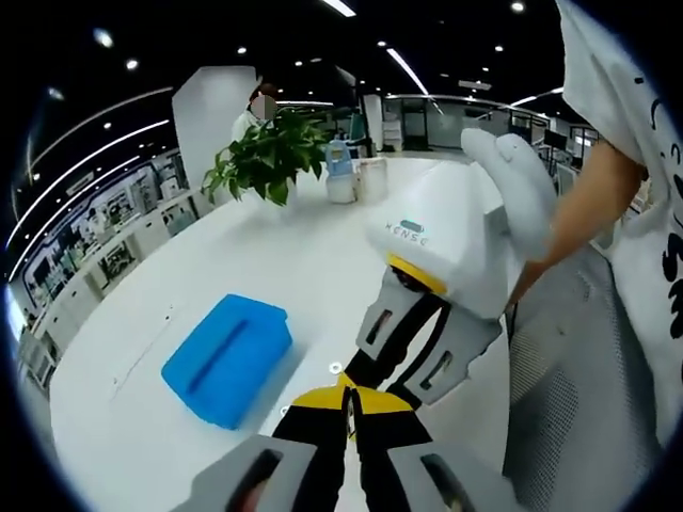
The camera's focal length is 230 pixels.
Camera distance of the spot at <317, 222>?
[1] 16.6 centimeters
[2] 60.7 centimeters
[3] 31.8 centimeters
2
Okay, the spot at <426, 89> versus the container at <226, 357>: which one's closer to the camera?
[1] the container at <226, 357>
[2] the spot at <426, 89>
1
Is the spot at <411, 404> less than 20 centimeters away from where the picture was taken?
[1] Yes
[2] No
1
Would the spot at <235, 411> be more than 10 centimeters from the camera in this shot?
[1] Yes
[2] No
1
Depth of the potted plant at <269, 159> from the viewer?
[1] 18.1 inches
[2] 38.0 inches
1
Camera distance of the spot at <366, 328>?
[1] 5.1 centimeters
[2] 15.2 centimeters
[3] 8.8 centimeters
2
